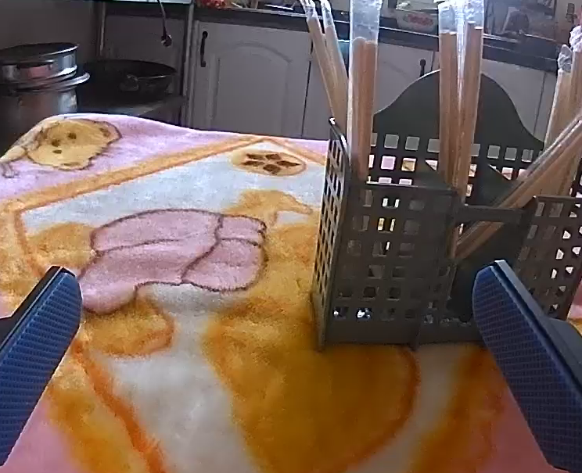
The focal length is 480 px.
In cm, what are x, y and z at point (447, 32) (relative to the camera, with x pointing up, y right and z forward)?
(9.8, 7.9, 21.4)

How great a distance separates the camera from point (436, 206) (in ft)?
0.812

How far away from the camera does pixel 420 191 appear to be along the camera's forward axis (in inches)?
9.57

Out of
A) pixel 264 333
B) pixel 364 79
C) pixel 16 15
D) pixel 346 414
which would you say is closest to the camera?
pixel 364 79

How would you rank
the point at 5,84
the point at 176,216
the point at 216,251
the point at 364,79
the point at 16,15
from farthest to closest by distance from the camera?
1. the point at 16,15
2. the point at 5,84
3. the point at 176,216
4. the point at 216,251
5. the point at 364,79

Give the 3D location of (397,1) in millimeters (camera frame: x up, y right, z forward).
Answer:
(1011, 482, 1896)

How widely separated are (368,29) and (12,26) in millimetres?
1348

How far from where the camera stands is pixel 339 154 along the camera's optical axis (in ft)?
0.847

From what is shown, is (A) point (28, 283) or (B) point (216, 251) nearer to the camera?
(A) point (28, 283)

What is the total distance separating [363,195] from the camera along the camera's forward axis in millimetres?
242

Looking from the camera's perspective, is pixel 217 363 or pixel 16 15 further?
pixel 16 15

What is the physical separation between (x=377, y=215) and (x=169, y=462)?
0.159m

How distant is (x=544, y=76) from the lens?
4.695ft

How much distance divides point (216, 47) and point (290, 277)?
1419 mm

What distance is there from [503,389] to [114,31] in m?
1.778

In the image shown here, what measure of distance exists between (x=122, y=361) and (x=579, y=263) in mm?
282

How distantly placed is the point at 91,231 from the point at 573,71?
389mm

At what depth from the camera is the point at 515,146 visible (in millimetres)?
310

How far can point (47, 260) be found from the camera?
32.1 cm

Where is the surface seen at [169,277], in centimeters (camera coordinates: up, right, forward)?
(-3.0, -8.4, 33.1)

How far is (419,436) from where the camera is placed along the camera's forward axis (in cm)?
22.5

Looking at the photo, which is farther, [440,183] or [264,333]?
[264,333]

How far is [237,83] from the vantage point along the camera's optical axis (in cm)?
161.2
